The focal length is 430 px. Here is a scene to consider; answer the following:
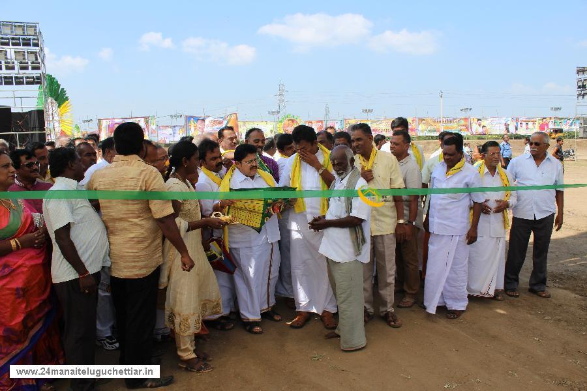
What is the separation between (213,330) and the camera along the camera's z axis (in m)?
4.36

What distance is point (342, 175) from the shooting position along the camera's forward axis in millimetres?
3734

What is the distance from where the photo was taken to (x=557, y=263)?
6.63m

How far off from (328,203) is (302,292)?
3.24 ft

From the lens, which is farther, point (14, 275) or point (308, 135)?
point (308, 135)

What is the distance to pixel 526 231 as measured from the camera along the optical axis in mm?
5375

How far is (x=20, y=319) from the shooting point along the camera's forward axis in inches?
122

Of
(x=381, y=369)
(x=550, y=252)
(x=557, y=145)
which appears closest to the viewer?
(x=381, y=369)

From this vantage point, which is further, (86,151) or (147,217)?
(86,151)

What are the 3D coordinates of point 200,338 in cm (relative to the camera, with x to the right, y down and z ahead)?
(-89, 137, 410)

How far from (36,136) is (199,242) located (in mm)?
15318

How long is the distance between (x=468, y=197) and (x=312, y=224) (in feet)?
6.45

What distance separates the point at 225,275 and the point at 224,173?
1.13 metres

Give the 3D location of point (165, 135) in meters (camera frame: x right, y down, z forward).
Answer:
(-15.34, -7.14, 51.25)

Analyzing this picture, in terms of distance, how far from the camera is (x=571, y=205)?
1106 cm

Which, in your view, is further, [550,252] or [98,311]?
[550,252]

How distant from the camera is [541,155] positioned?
208 inches

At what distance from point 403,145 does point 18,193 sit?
388 cm

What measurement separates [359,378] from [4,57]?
734 inches

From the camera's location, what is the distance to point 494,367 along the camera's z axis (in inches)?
143

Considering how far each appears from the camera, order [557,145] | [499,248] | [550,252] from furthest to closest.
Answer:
1. [557,145]
2. [550,252]
3. [499,248]

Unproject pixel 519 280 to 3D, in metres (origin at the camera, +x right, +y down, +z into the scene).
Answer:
(3.11, 1.17, 5.90)

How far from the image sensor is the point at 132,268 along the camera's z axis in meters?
3.16
